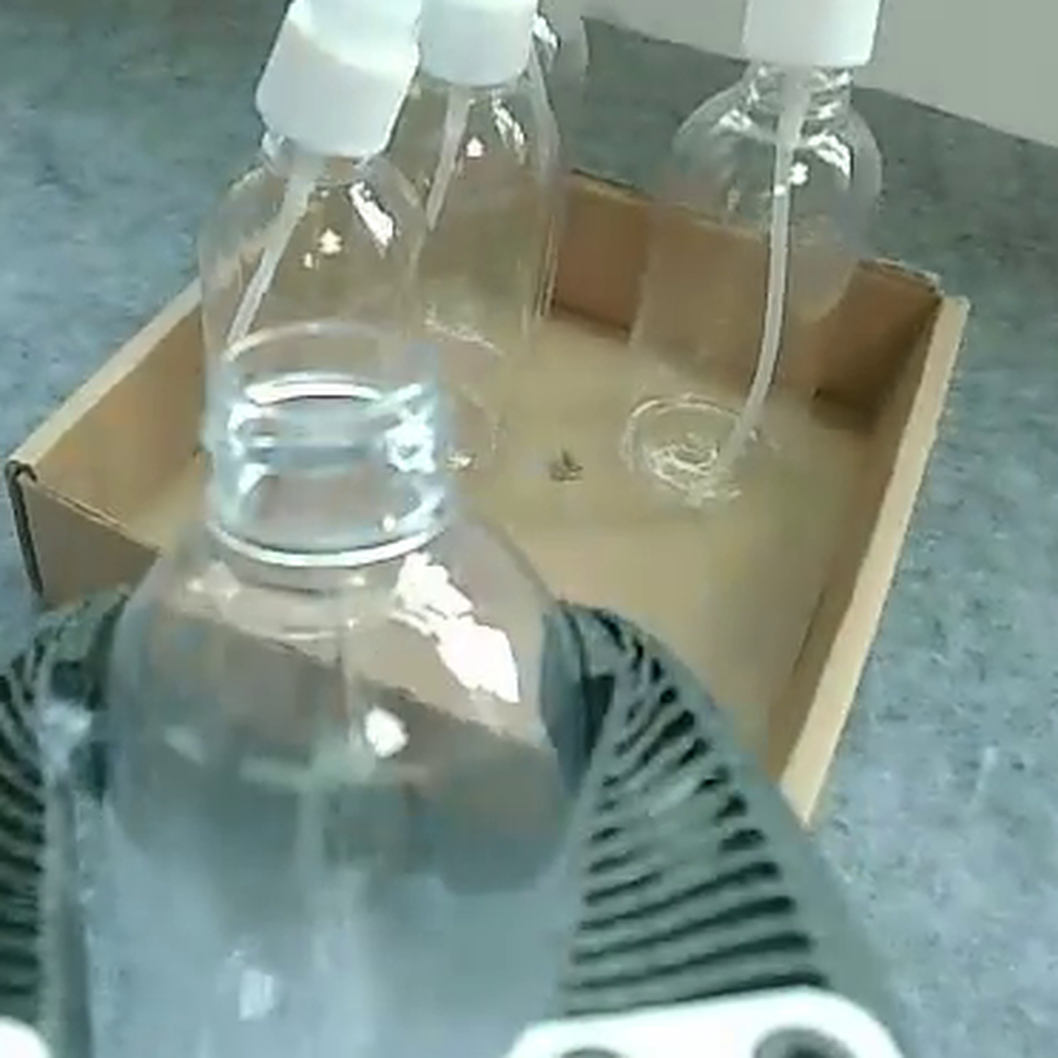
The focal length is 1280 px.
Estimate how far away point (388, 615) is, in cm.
10.2
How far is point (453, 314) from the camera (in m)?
0.280
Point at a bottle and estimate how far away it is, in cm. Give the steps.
Pixel: (766, 186)
Edge pixels: (683, 124), (876, 190)
Size in pixels = √((876 - 683)² + (190 - 124)²) = 204 px
Real size ≈ 3.9 cm
Depth = focal length · real size / size in pixels = 1280 · 3.9 / 204 = 24.5 cm
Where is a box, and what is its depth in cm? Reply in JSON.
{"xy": [772, 627], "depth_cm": 26.8}
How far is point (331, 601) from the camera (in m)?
0.101
